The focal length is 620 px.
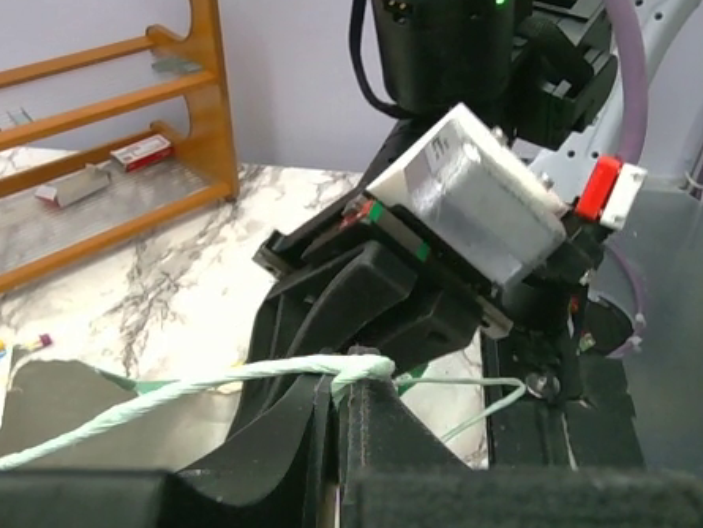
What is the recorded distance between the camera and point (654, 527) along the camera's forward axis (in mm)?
30

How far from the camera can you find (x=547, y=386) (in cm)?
52.7

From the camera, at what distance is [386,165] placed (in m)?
0.255

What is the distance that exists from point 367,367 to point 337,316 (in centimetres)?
10.0

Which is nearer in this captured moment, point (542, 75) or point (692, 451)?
point (542, 75)

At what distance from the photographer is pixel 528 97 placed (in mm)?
294

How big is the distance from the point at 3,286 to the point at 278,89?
0.398 m

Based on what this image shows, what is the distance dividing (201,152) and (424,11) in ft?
1.900

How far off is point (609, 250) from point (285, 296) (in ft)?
1.756

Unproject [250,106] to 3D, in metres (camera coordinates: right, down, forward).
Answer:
(-0.132, -0.206, 0.824)

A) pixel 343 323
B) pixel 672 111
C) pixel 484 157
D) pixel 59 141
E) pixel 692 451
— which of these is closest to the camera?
pixel 484 157

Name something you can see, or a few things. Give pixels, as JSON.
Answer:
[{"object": "cord handle", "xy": [135, 413]}]

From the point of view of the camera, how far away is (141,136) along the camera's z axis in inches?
32.15

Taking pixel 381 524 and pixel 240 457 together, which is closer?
pixel 381 524

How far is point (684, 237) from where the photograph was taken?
2.331ft

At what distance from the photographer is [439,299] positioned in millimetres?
216

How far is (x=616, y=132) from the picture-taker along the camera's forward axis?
1.509 ft

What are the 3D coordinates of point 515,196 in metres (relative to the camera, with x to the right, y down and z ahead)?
(0.044, -0.018, 0.164)
